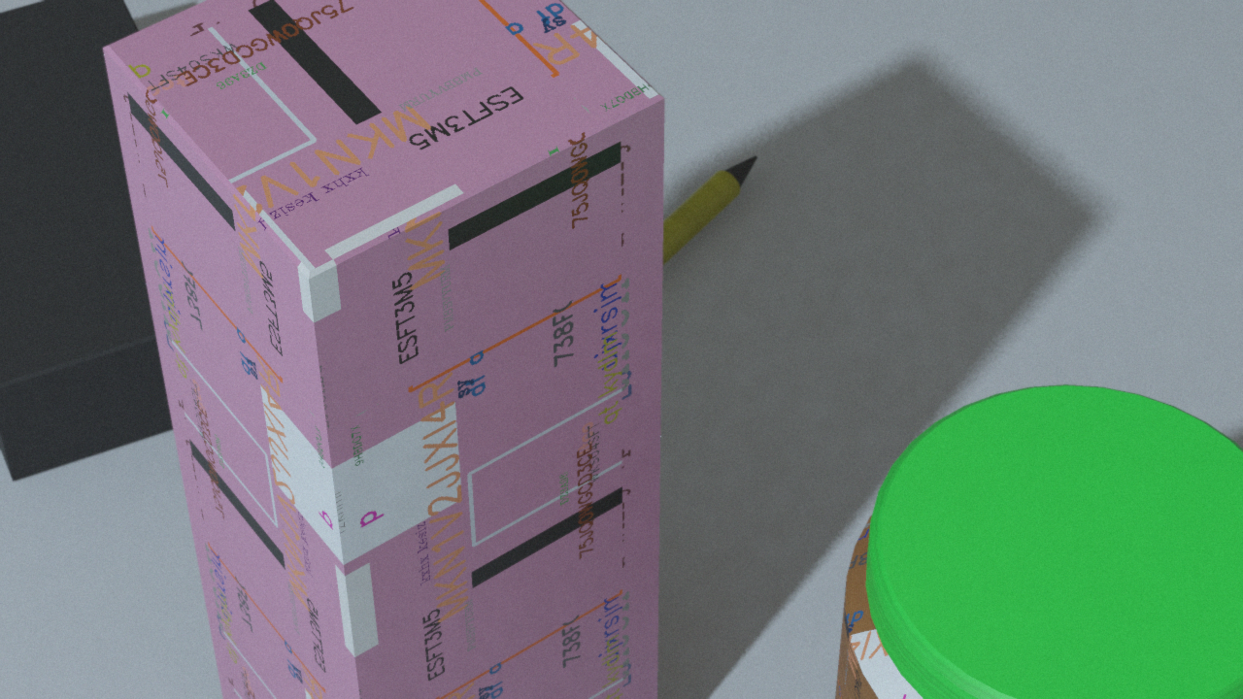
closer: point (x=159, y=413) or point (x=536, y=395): point (x=536, y=395)
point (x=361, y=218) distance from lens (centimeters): 49.6
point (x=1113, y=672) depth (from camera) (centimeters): 51.0
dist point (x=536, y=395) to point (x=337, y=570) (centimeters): 5.0
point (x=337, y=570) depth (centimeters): 55.3
